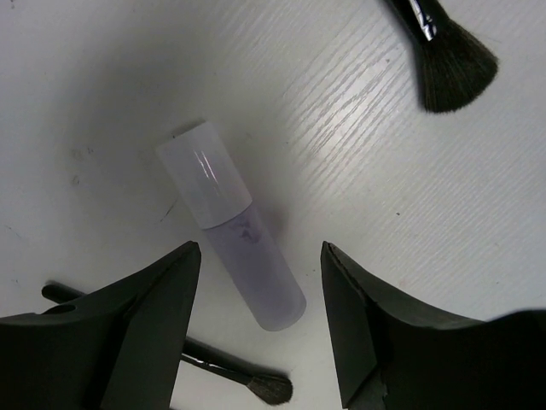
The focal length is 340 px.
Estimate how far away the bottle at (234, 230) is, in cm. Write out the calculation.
Actual size: about 12.0 cm
Edges: (182, 134), (286, 326)
Apparent size = sqrt((286 - 182)^2 + (326 - 134)^2) = 218 px
Depth = focal length * actual size / apparent size = 340 * 12.0 / 218 = 18.7 cm
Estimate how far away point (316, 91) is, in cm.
17.0
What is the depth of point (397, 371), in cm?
6.1
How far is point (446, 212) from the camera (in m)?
0.197
